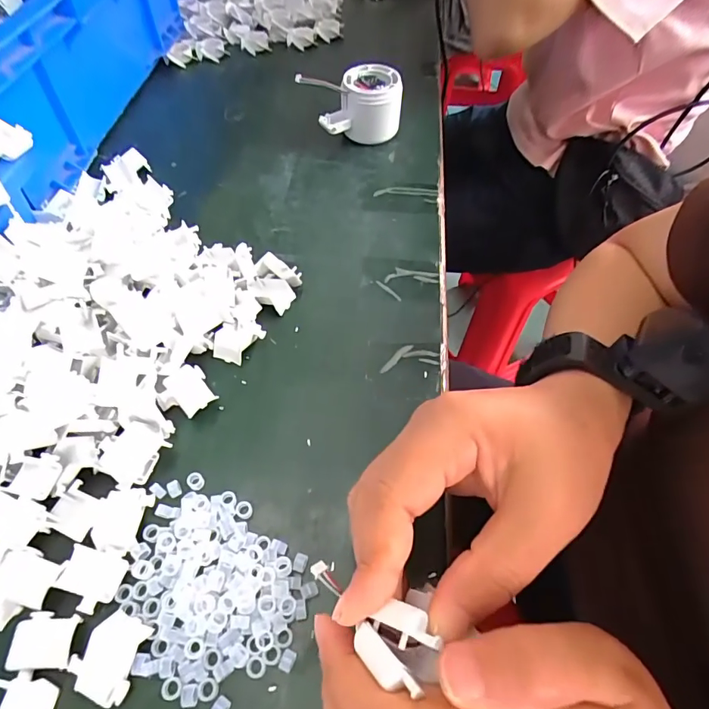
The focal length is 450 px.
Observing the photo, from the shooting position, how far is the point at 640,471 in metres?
0.223

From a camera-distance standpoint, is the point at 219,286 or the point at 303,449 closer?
the point at 303,449

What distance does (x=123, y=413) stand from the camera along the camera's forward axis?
26.0cm

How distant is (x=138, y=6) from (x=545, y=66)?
0.518 meters

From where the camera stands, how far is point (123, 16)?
1.522 feet

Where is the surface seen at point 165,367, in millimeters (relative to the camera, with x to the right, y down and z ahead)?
(-117, 8, 275)

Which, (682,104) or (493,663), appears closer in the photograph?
(493,663)

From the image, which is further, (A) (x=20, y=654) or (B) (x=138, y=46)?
(B) (x=138, y=46)

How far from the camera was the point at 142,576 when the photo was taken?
0.225 m

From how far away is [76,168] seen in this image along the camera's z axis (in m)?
0.394

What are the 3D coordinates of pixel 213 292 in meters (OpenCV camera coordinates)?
(-0.101, -0.044, 0.320)

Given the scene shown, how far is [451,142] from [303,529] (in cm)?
74.6

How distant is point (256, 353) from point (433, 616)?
0.204 m

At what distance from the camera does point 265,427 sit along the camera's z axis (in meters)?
0.279

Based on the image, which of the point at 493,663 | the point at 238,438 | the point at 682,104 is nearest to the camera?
the point at 493,663

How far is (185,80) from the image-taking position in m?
0.523

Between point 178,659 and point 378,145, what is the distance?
0.447m

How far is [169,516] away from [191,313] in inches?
5.22

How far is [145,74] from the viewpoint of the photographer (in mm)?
517

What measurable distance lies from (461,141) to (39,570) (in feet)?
2.710

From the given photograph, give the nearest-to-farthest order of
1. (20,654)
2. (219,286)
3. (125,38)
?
(20,654), (219,286), (125,38)

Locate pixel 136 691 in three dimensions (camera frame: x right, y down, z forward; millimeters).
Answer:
(-99, 152, 198)

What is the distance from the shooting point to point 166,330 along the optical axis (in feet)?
0.958
